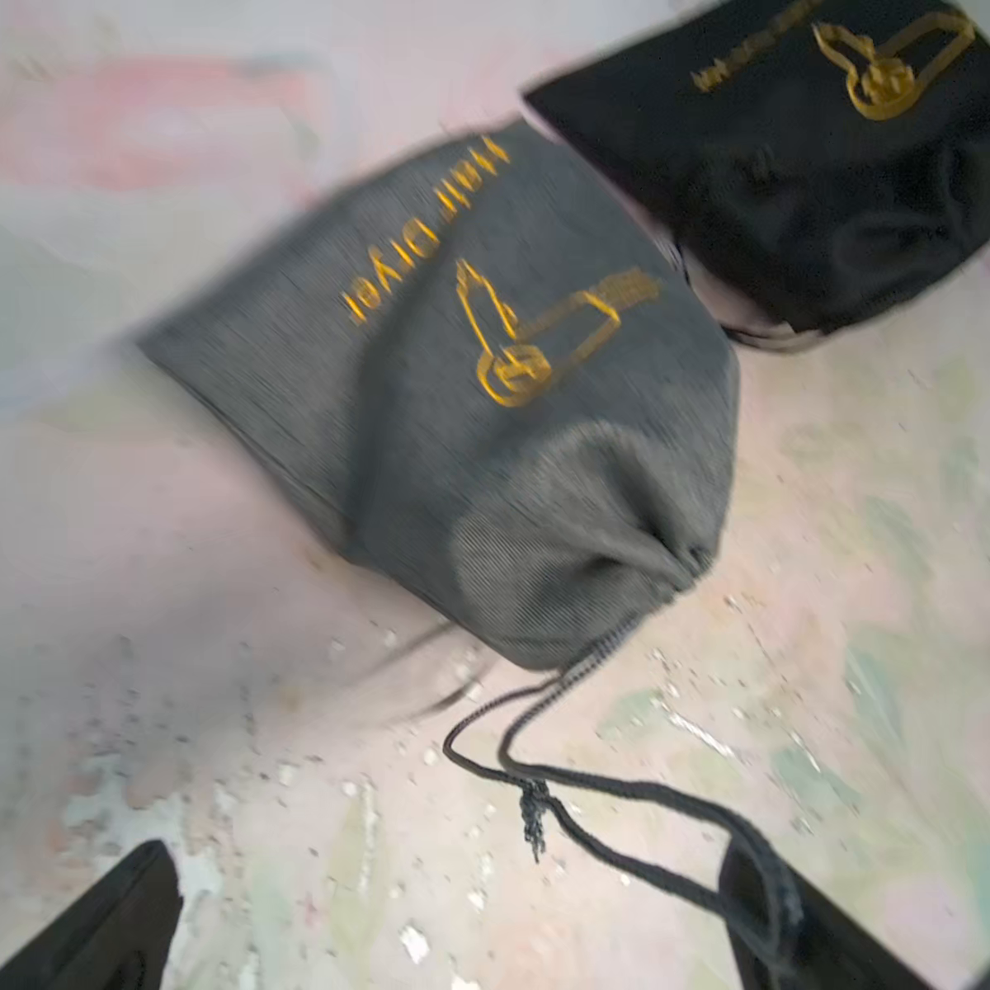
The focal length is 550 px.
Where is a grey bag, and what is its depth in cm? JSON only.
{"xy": [460, 359], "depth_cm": 19.5}
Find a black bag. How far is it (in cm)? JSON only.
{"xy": [807, 129], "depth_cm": 24.0}
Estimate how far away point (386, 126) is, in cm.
29.3
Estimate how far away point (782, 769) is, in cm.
25.4
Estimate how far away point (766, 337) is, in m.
0.301
